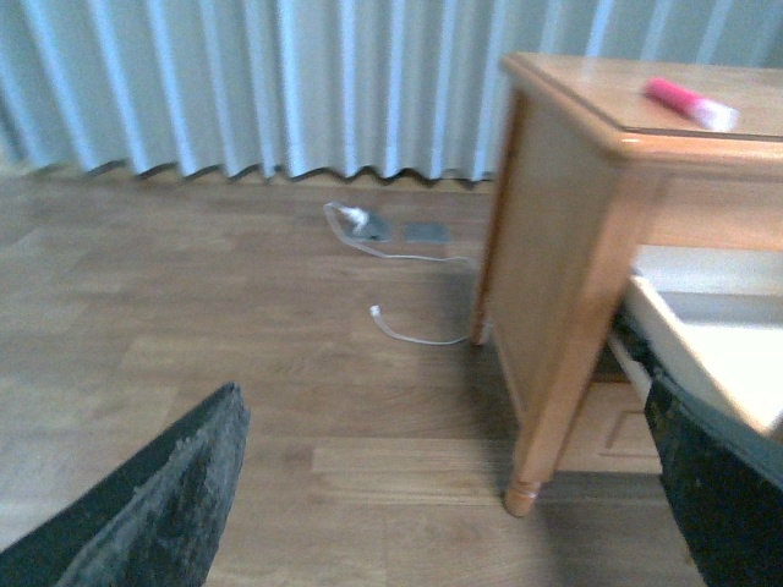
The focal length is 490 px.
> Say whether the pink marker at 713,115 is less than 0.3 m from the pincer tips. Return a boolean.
false
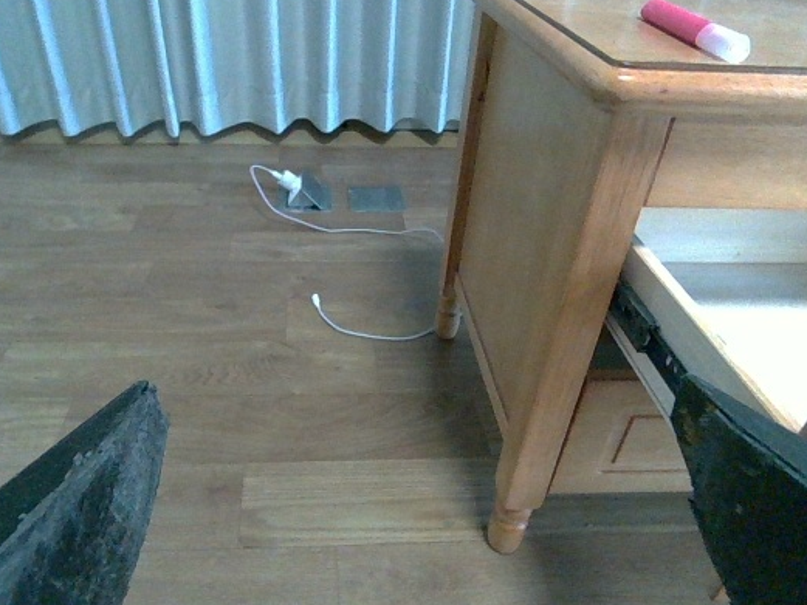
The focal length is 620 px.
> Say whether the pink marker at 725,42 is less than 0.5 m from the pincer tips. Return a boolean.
true
